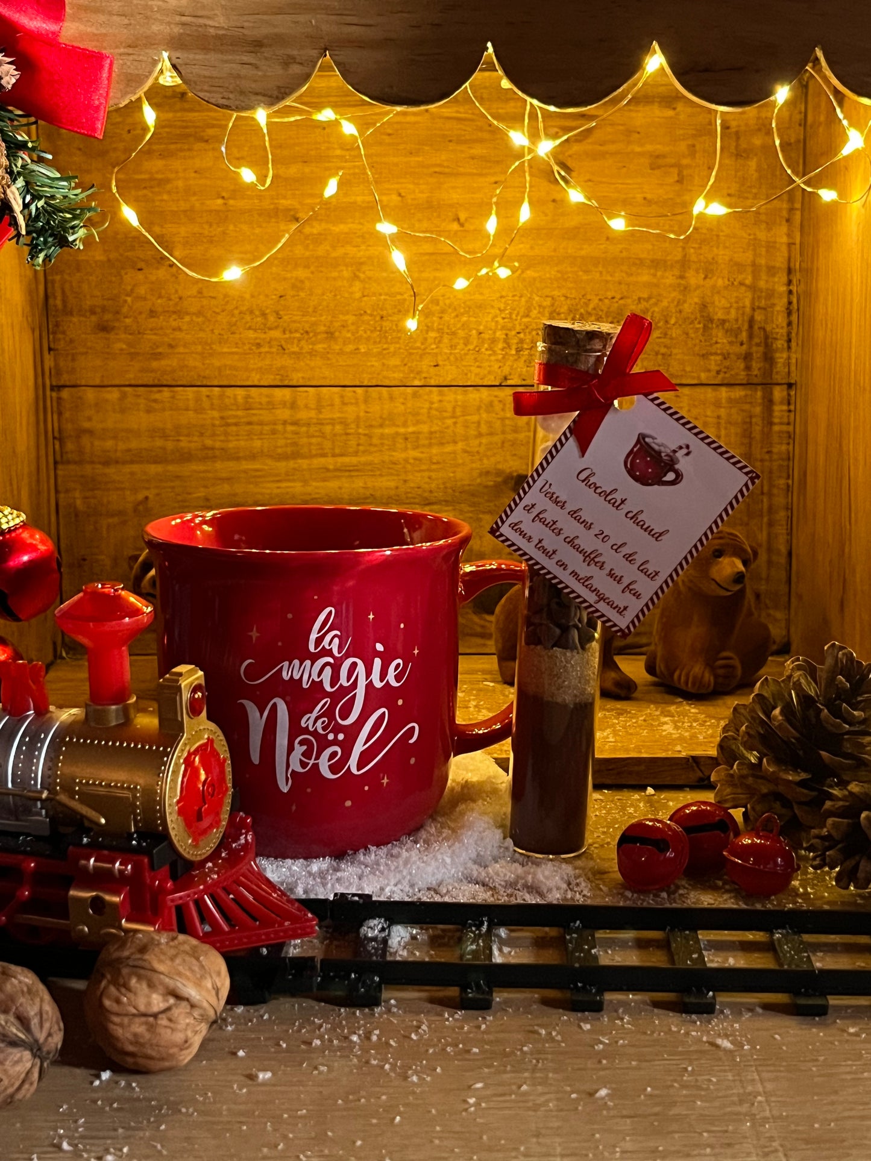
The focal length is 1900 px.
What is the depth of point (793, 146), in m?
0.74
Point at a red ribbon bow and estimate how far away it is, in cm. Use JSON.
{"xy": [595, 385], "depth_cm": 53.1}
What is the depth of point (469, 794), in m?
0.59
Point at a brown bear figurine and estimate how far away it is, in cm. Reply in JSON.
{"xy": [710, 622], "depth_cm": 70.5}
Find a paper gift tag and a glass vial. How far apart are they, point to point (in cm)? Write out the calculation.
Paper gift tag: at (625, 510), depth ≈ 53.8 cm
Glass vial: at (556, 662), depth ≈ 55.3 cm
Difference in the image plane ≈ 4.8 cm
Depth difference = 55.3 - 53.8 = 1.5 cm
Total distance = √(difference in the image plane² + depth difference²) = √(4.8² + 1.5²) = 5.0 cm
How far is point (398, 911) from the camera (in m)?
0.52
